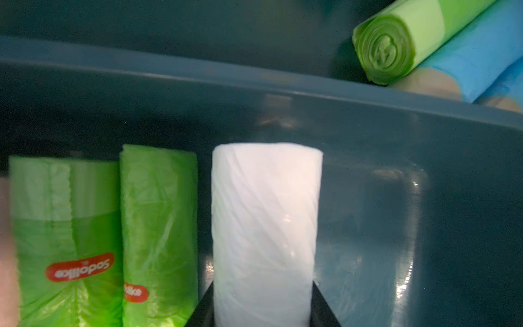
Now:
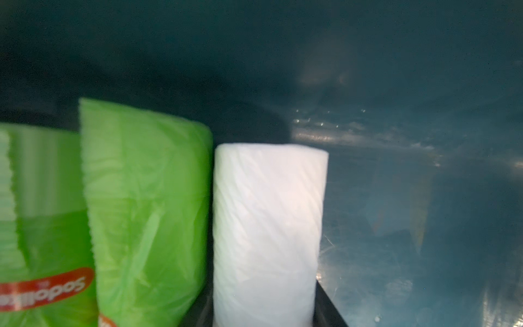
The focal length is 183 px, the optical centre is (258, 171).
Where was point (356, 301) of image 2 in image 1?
hidden
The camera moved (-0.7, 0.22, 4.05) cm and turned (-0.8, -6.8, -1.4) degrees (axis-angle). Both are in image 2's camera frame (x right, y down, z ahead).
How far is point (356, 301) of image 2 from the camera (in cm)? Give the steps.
In image 1: hidden, so can't triangulate
Depth by eye ≈ 11.4 cm
